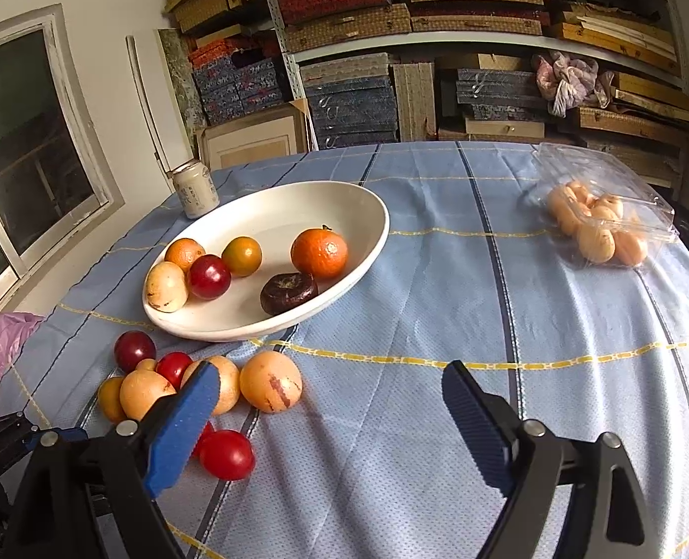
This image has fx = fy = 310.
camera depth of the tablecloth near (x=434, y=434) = 151 mm.
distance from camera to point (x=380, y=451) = 149 mm.
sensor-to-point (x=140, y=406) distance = 153 mm.
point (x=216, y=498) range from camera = 134 mm.
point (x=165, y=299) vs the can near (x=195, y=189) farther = The can near (x=195, y=189).
